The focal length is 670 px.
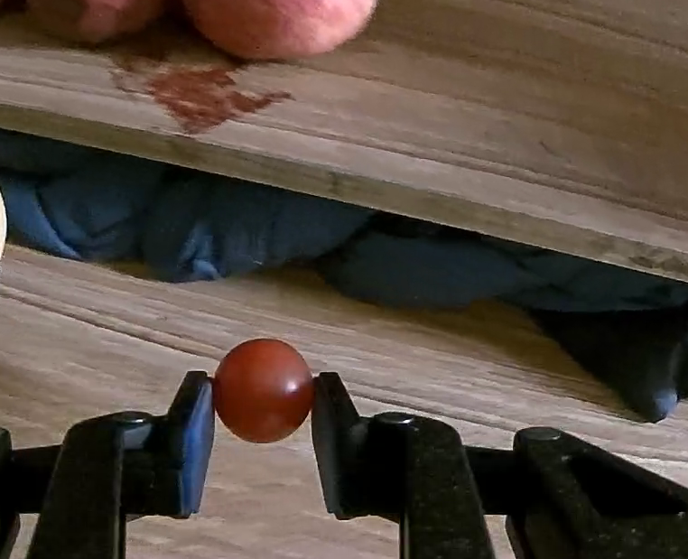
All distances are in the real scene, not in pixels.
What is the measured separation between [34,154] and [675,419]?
256mm

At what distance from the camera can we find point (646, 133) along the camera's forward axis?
23.2 cm

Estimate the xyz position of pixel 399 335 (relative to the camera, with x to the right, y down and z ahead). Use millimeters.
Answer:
(20, 20, 240)

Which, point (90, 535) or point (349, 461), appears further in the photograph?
point (349, 461)

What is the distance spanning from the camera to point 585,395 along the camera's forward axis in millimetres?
230

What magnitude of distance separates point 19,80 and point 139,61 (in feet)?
0.15

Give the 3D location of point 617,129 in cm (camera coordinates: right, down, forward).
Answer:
(10.1, -5.3, 23.0)

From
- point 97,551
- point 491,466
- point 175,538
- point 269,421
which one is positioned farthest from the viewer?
point 175,538

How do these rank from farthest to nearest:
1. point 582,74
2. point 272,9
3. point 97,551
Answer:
point 582,74, point 272,9, point 97,551

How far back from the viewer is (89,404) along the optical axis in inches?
8.01

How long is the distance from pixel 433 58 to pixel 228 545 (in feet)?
0.61

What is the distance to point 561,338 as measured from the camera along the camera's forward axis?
244mm

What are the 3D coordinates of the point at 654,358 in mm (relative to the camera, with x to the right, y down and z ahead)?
(110, 29, 220)

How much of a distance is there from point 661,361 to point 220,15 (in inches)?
7.57

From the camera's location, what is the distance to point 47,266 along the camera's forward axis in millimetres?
241

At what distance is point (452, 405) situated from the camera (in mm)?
222

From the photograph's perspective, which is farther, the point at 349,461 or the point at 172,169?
the point at 172,169

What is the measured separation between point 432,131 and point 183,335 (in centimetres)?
10.8

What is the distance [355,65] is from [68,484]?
0.653ft

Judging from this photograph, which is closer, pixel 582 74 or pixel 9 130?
pixel 9 130

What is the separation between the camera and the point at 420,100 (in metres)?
0.23

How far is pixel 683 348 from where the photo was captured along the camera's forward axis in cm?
21.6

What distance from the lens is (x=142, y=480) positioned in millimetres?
94
